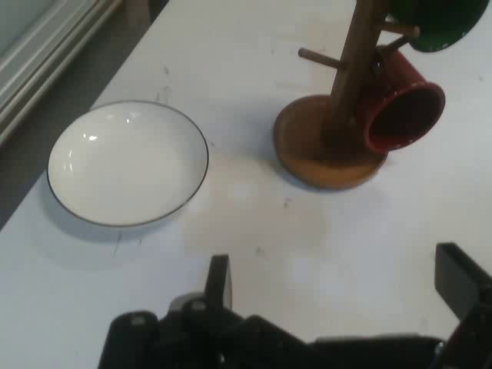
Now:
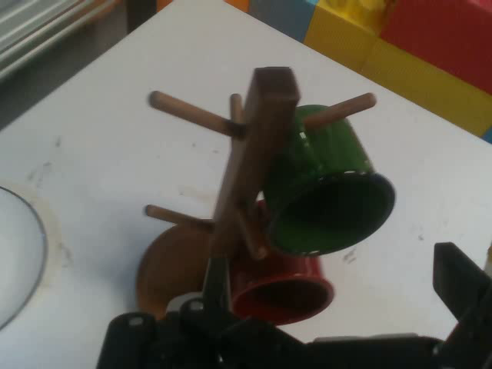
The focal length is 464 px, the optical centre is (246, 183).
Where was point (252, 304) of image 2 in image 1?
[375, 135]
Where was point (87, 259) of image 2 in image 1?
[228, 144]
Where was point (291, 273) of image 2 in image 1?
[414, 81]
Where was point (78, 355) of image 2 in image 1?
[251, 206]
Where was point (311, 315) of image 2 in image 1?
[425, 130]
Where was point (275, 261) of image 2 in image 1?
[397, 79]
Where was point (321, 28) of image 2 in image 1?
out of view
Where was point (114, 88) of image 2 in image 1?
[191, 22]
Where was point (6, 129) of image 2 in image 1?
[122, 69]
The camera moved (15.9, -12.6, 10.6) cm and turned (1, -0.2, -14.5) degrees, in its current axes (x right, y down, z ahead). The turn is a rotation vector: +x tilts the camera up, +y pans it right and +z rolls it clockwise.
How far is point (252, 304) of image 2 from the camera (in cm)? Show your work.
Same point in image 1: (375, 135)
Lens distortion: small
Corrected for the turn = (375, 135) rotated by (-1, 0.2, 14.5) degrees = (383, 177)
Disparity in x = 383 - 252 = 131 px
Pixels from centre = 383 - 246 = 137 px
Depth = (focal length * move right - pixels from centre * move ahead) / disparity = (464 * 15.9 - 137 * 10.6) / 131 = (7377.6 - 1452.2) / 131 = 5925.4 / 131 = 45.2 cm
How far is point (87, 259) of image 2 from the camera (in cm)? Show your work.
Same point in image 1: (228, 144)
Lens distortion: small
Corrected for the turn = (228, 144) rotated by (-1, 0.2, 14.5) degrees = (239, 149)
Disparity in x = 239 - 87 = 152 px
Pixels from centre = 239 - 246 = -7 px
Depth = (focal length * move right - pixels from centre * move ahead) / disparity = (464 * 15.9 - (-7) * 10.6) / 152 = (7377.6 - (-74.2)) / 152 = 7451.8 / 152 = 49.0 cm
